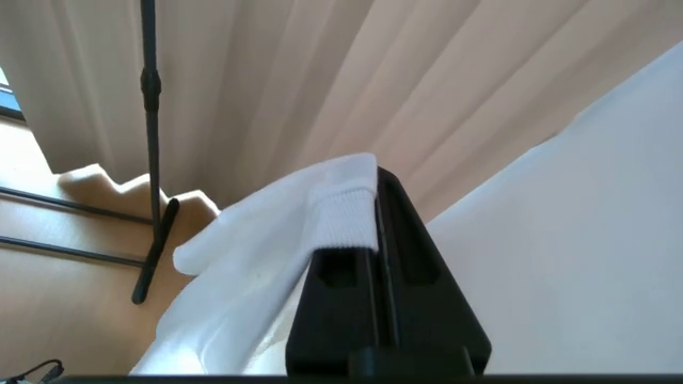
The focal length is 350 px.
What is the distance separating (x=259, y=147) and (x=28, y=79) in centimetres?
62.4

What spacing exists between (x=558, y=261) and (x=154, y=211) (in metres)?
1.119

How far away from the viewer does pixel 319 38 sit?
77.4cm

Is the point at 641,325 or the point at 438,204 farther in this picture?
the point at 438,204

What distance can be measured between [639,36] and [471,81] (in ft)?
1.042

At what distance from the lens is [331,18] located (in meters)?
0.732

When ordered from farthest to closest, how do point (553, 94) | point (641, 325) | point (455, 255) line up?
point (455, 255)
point (553, 94)
point (641, 325)

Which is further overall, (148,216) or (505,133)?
(148,216)

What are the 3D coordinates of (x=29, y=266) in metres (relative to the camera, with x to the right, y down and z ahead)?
(-1.004, 0.235, 1.106)

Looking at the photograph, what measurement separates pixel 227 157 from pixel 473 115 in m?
0.771

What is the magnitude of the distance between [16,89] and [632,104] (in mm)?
1542

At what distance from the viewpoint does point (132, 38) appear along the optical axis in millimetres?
831

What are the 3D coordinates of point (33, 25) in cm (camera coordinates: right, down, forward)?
(-72.0, -39.4, 80.4)

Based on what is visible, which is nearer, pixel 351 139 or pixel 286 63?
pixel 286 63

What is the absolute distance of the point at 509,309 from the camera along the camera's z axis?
3.184 ft

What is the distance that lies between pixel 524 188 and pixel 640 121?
320mm

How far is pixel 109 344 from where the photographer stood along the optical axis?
109.5 cm

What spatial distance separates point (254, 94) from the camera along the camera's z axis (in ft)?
3.016

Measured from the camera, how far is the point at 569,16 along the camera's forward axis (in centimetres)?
67.4

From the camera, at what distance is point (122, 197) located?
4.348 ft

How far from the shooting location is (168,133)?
1.074m

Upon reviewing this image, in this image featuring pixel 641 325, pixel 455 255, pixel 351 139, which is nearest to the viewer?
pixel 641 325

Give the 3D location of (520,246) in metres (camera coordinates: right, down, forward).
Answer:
(0.511, 0.154, 0.989)
